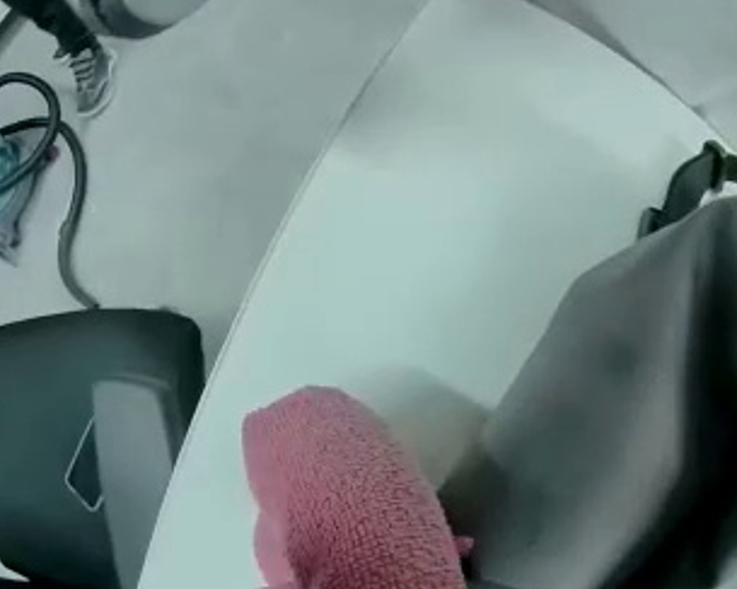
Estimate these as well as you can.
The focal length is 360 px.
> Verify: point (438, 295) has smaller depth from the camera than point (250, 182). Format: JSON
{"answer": true}
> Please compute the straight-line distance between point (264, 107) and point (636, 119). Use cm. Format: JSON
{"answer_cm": 100.0}
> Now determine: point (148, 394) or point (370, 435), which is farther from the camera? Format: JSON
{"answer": "point (148, 394)"}
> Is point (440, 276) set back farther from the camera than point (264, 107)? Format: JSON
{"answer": false}
